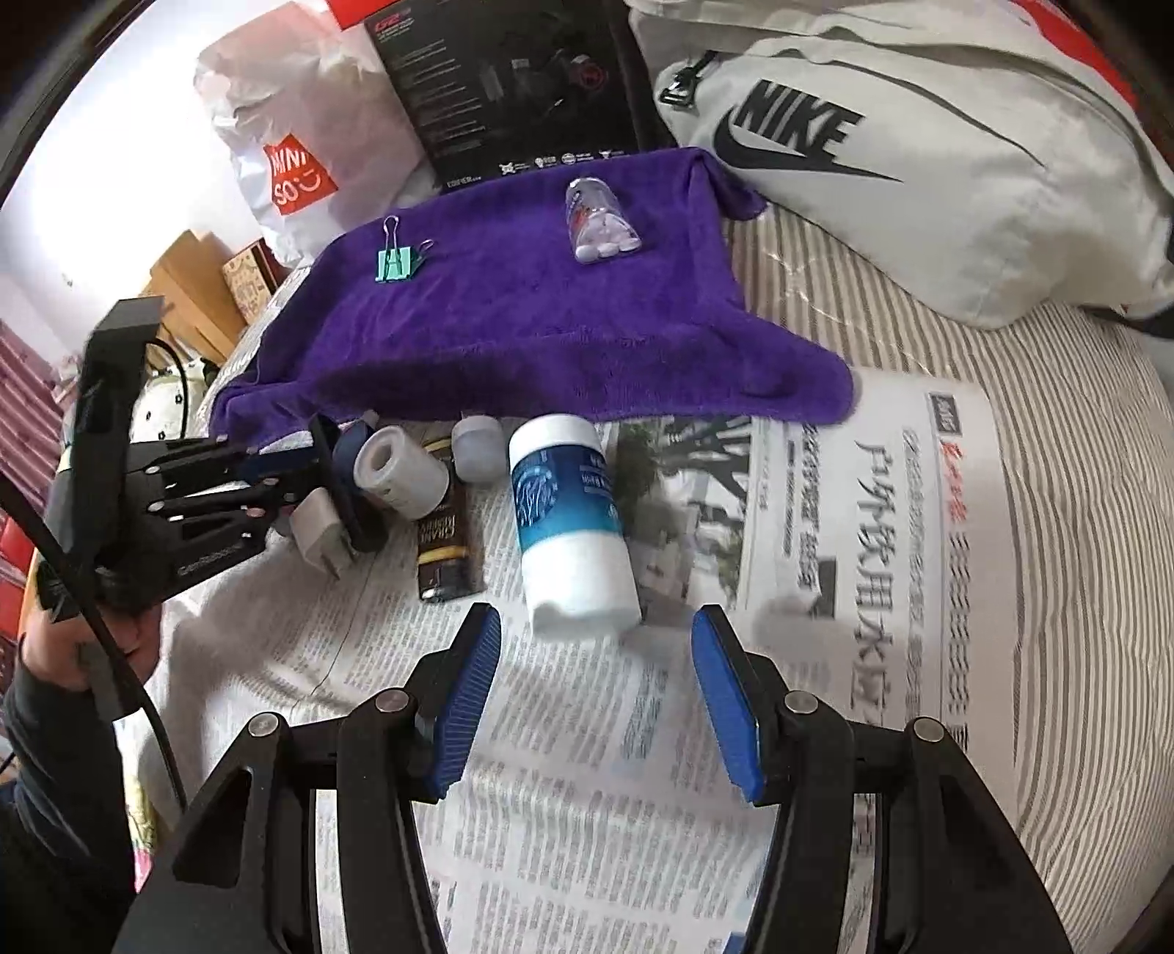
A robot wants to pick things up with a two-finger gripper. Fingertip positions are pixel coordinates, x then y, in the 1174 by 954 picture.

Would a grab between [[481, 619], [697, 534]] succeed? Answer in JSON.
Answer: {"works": true}

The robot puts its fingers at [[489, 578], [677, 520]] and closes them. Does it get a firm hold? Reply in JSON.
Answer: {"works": true}

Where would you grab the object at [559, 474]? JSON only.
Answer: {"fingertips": [[507, 553], [652, 517]]}

